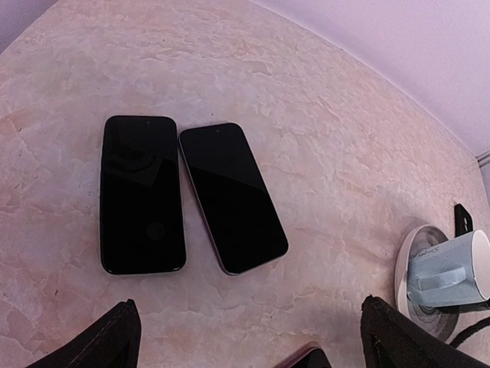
Pushing the black phone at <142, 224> from its left side in the image, would it travel toward the edge or the middle of the photo?
=> the middle
Which half of the frame is the worse place to drop a tool that must not touch the part of the white saucer at <439, 323>, left or right?
=> right
